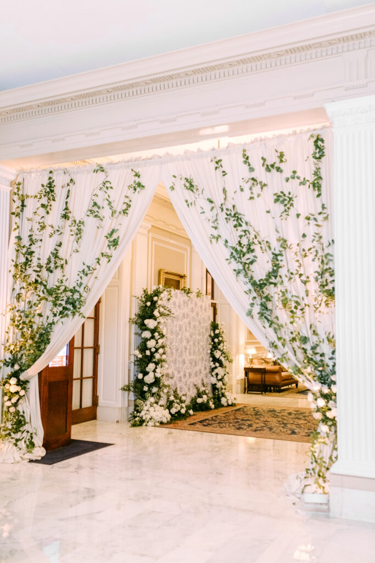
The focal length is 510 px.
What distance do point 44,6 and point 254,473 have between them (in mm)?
4208

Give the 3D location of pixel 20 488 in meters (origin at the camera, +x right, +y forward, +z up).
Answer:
(-1.36, 4.11, -1.68)

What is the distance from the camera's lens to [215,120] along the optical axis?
4195 mm

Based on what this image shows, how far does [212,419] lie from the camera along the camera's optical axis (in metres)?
7.55

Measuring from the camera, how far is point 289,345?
3.98 m

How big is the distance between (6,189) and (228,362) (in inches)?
210

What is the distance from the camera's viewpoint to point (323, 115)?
13.2 ft

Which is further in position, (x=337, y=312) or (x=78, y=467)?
(x=78, y=467)

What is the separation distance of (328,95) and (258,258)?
4.45 ft

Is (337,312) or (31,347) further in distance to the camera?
(31,347)

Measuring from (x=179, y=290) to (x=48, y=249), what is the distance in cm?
354

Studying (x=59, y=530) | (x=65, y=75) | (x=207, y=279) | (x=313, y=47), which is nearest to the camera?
(x=59, y=530)

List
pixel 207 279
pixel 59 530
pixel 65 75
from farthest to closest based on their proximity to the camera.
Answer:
pixel 207 279
pixel 65 75
pixel 59 530

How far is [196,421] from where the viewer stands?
739 cm

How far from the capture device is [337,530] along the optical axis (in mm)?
3244

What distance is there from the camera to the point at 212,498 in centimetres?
394

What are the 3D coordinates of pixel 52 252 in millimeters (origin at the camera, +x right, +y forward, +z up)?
(-1366, 5109, 291)

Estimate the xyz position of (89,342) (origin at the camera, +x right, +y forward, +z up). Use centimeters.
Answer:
(-143, 736, -89)

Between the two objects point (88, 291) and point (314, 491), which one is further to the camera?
point (88, 291)

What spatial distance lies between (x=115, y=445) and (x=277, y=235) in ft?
10.5

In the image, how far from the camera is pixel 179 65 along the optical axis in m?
4.14

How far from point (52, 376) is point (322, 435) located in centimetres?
303

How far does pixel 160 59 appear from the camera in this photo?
416 centimetres
